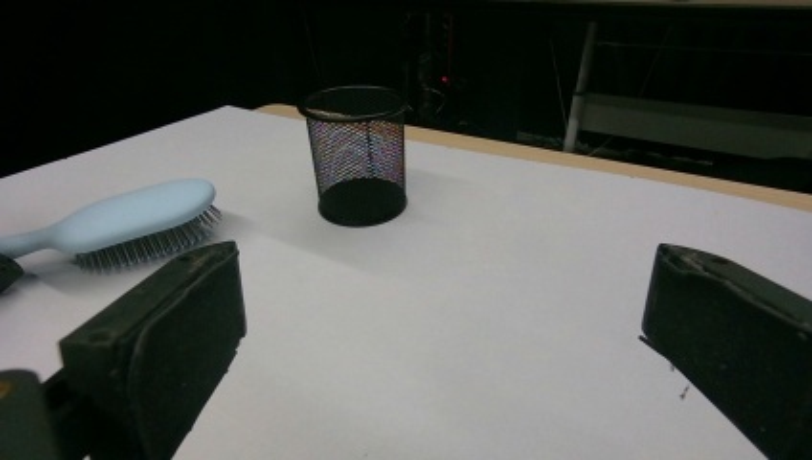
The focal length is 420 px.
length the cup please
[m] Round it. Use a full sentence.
End to end, the cup spans about 0.12 m.
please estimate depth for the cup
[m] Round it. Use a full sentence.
The cup has a depth from the camera of 0.32 m.
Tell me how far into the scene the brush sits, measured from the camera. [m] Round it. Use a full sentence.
The brush has a depth from the camera of 0.30 m.
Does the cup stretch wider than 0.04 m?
Yes
